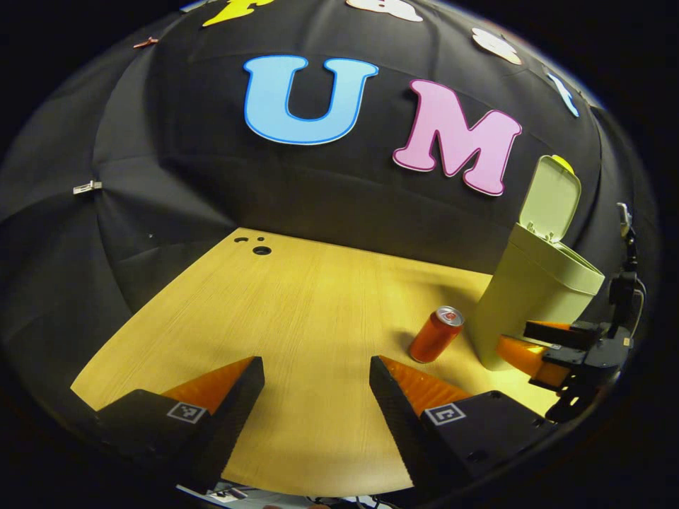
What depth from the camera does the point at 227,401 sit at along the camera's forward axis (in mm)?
80

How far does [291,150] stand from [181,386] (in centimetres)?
59.5

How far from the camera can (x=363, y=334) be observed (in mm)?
407

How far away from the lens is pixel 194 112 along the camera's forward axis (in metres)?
0.419

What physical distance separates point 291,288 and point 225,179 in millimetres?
413

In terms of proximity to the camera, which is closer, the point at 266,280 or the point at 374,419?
the point at 374,419

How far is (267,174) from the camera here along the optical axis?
1.866 ft

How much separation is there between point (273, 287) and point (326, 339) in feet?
0.619

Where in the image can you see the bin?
(534, 297)

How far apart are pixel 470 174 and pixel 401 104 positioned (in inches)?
11.22

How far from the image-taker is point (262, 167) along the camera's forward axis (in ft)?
1.817

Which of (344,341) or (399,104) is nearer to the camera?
(344,341)

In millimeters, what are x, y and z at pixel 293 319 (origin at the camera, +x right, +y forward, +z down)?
(-85, 407, 141)

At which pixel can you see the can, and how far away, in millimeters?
(436,334), 329 millimeters

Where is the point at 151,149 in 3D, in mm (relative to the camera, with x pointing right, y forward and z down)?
(-549, 432, -373)

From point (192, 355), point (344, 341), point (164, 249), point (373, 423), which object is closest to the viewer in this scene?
point (373, 423)

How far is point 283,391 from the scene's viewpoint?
0.262 meters

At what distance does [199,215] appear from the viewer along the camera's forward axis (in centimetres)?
61.1

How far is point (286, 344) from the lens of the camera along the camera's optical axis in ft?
1.137
